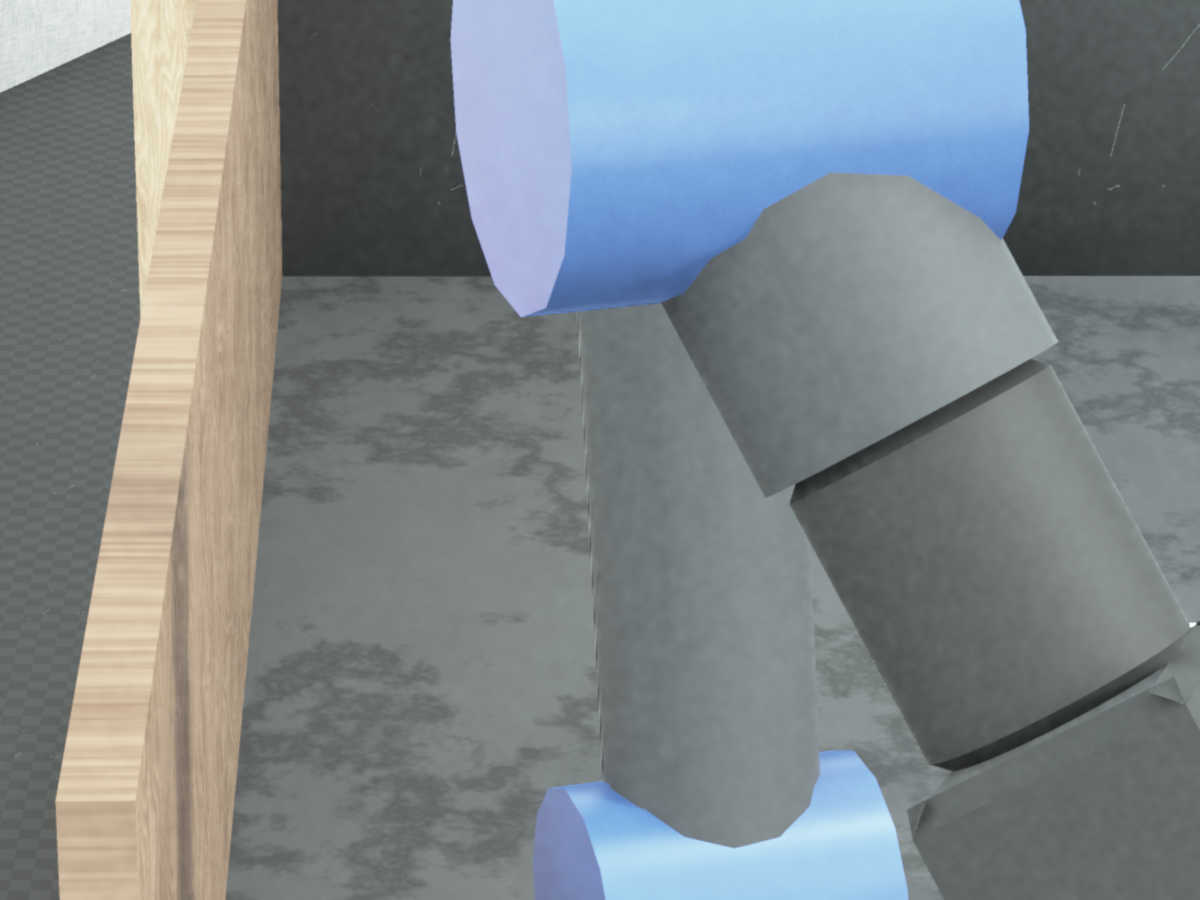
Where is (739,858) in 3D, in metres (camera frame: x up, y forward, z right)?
(-0.111, 1.106, 0.038)

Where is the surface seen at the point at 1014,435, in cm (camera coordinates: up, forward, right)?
(0.3, 72.1, 7.3)

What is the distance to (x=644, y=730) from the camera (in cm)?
110.7

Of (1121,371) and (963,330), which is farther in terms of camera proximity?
(1121,371)

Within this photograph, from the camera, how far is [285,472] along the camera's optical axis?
71.65 inches

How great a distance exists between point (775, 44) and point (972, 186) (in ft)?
0.15

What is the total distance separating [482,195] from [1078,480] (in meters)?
0.12

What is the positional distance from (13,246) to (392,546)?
2650 mm

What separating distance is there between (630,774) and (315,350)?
864 mm

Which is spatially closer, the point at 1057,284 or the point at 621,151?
the point at 621,151

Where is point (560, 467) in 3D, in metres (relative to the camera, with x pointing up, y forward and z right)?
(-0.008, 1.829, -0.018)

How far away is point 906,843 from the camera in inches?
59.57

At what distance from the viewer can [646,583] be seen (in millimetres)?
1098

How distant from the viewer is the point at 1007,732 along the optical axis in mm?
721

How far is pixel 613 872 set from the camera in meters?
1.10

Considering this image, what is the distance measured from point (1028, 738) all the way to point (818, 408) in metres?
0.07

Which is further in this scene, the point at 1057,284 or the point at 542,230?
the point at 1057,284

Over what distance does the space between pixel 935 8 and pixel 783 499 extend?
394 mm

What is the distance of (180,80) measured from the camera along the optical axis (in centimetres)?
308.5

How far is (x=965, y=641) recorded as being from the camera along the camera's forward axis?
2.363 ft

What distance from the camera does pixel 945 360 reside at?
0.72 metres
